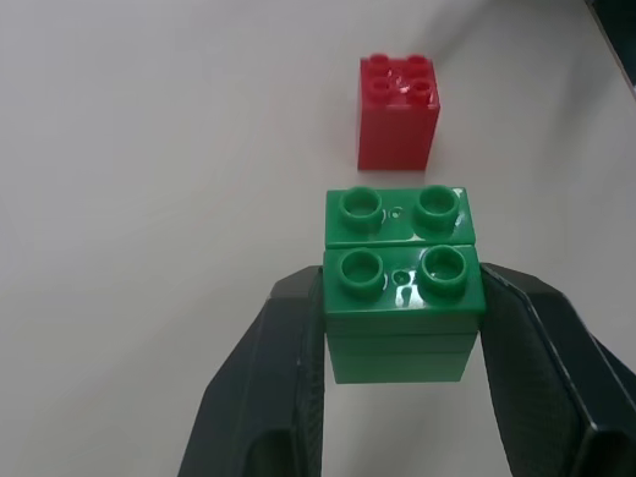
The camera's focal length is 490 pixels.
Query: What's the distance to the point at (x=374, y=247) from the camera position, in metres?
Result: 0.099
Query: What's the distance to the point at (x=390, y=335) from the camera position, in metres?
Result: 0.095
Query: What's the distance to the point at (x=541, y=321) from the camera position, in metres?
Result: 0.069
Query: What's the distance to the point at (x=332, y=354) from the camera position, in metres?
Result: 0.102
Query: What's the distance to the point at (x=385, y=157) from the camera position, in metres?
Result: 0.204
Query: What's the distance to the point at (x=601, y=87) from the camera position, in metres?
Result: 0.231
